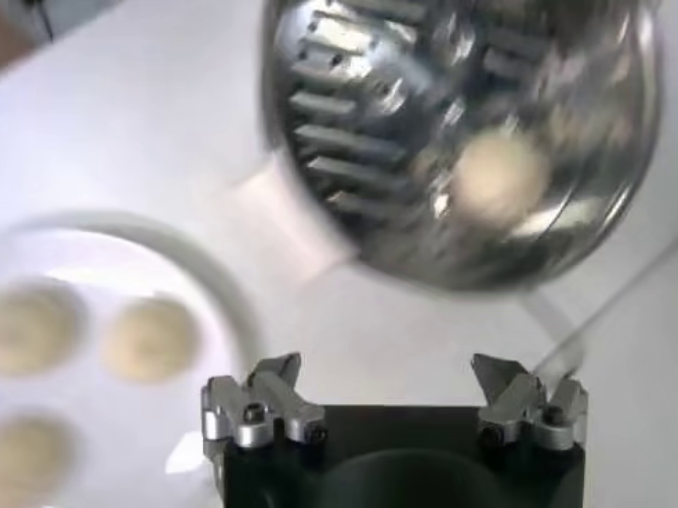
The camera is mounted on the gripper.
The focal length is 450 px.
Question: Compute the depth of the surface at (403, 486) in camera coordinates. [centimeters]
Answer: 12.3 cm.

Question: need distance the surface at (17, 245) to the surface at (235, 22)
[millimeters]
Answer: 304 mm.

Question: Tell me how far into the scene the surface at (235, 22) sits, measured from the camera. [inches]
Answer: 18.6 in.

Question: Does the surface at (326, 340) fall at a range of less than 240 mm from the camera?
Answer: No.

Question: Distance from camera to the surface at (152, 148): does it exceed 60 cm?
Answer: No.

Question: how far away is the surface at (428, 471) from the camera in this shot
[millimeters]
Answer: 129 mm.

